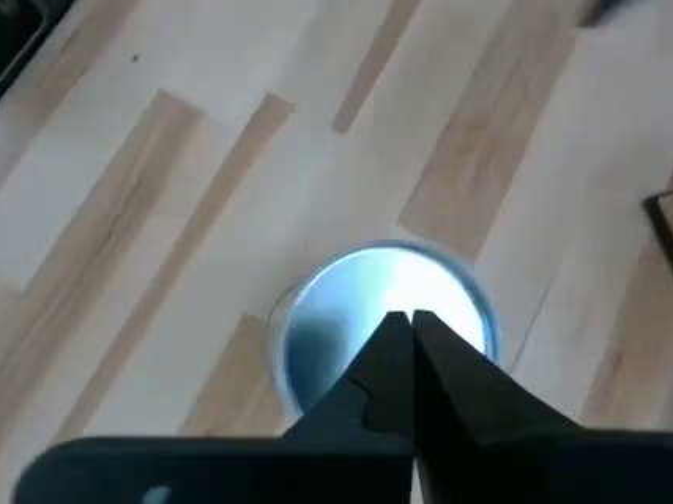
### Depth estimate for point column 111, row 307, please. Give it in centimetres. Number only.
22.2

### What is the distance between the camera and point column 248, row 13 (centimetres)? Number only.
25.0

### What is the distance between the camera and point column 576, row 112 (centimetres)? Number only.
28.0

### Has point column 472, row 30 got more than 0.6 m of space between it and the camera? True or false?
False

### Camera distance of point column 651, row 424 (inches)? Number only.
10.4

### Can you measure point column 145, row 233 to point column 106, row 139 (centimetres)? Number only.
4.6

